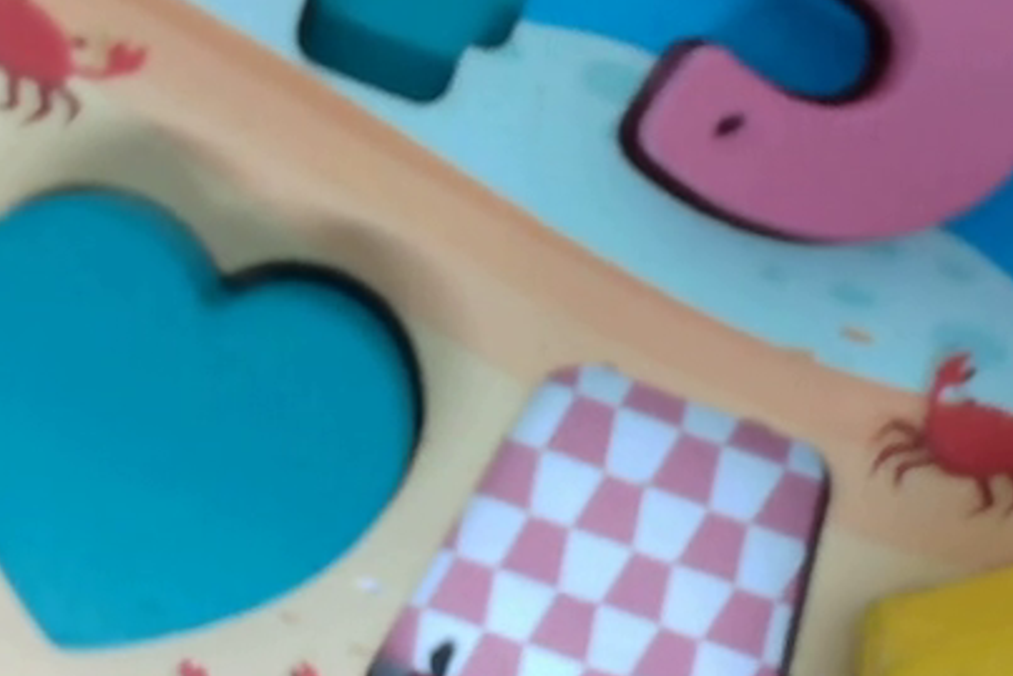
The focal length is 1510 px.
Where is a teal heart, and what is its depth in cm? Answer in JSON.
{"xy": [159, 403], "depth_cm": 9.0}
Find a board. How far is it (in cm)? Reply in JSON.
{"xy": [524, 307], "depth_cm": 9.4}
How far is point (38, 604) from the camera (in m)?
0.094
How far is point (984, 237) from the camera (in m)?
0.092
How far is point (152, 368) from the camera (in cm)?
9.0
